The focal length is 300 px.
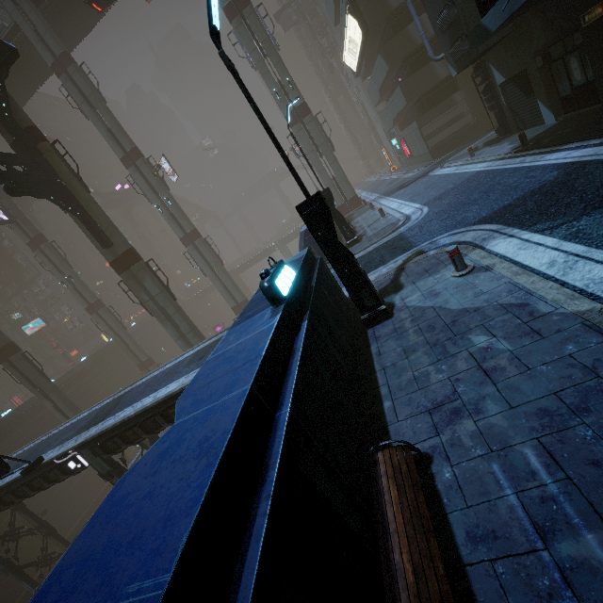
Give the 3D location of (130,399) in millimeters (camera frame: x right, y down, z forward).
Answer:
(-8029, 4623, 14156)

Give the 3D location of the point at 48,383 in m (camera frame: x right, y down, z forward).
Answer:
(-22.56, 7.35, 26.89)

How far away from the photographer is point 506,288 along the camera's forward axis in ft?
16.7

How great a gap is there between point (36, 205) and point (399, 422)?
82.3 m

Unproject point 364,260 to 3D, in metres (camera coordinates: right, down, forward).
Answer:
(2.41, -1.58, 11.60)

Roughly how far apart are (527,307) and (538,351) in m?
1.01

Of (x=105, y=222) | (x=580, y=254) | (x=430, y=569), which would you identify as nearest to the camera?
(x=430, y=569)

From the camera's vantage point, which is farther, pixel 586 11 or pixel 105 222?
pixel 105 222

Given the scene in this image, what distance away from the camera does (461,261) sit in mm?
6254

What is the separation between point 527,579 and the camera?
2.13 m

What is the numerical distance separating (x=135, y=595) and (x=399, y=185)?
27.3 metres

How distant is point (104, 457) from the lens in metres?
14.7

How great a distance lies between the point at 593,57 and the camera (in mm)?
9828

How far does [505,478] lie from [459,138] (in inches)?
1143

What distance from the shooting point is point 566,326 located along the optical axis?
3750mm

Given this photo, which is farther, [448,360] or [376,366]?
[376,366]

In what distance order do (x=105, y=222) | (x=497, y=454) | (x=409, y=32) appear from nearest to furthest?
(x=497, y=454) → (x=105, y=222) → (x=409, y=32)

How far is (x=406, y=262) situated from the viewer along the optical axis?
8750 millimetres

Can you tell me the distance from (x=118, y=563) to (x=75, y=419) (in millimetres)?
21438

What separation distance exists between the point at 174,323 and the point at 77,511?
30312 millimetres

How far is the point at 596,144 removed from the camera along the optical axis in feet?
27.0

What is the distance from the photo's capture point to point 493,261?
6.04 m

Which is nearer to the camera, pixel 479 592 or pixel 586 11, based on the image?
pixel 479 592
